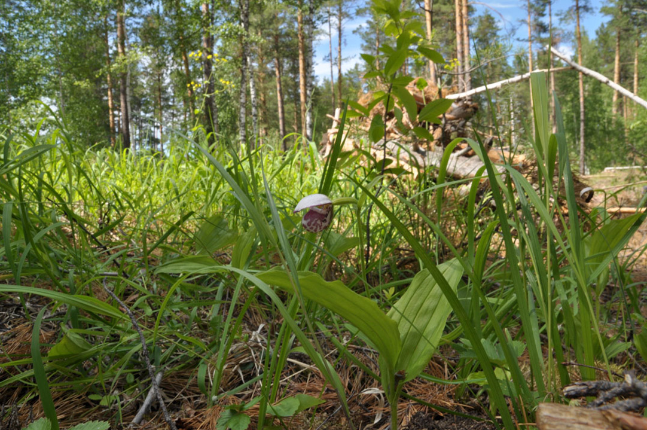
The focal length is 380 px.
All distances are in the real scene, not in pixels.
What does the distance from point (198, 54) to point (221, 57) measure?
3.08 ft

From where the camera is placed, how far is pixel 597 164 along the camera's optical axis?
15.5 meters

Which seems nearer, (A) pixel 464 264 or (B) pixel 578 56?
(A) pixel 464 264

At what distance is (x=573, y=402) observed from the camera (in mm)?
520

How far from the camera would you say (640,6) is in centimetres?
1706

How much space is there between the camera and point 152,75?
911 inches

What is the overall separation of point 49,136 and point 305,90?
13.1m

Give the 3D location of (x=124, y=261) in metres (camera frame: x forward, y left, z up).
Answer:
(0.89, 0.46, -0.11)

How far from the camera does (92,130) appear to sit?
1808 cm

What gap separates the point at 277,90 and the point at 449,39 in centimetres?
1004

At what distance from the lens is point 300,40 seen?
15.3 metres

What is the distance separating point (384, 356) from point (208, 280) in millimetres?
824

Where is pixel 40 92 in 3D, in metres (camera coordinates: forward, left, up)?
(15.77, 11.61, 5.02)

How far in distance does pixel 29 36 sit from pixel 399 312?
838 inches

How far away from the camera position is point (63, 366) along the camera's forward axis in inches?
28.3

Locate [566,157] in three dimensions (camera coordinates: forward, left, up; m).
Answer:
(0.56, -0.36, 0.08)

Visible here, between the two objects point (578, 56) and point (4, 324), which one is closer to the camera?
point (4, 324)

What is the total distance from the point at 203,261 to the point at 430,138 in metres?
0.88

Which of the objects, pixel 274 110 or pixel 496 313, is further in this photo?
pixel 274 110

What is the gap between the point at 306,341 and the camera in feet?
1.55

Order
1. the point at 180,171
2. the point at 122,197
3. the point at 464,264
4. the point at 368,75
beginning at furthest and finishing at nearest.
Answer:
the point at 180,171, the point at 122,197, the point at 368,75, the point at 464,264

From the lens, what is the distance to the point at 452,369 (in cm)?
86

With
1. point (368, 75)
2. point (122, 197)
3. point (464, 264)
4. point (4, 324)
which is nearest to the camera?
point (464, 264)
